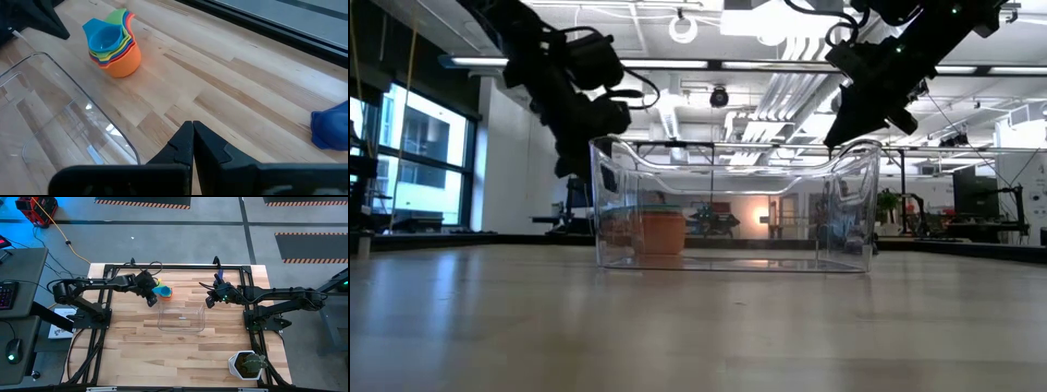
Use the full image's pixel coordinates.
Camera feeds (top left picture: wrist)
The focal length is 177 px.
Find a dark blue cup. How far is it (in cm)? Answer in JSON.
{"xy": [330, 130], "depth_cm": 22.1}
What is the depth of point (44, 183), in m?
0.270
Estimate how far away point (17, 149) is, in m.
0.307
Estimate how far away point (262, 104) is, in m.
0.268
